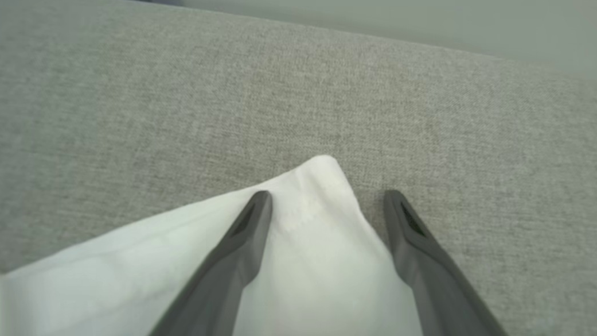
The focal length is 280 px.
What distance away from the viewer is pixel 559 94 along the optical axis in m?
0.137

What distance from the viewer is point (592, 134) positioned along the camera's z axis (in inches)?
5.00

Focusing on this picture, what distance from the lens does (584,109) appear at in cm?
13.4

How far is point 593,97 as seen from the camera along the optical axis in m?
0.138

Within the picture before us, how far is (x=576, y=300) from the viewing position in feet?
0.287

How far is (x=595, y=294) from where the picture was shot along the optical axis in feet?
0.293

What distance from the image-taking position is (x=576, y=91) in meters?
0.139

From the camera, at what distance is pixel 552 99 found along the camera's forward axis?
135 mm

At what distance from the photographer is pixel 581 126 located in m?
0.129
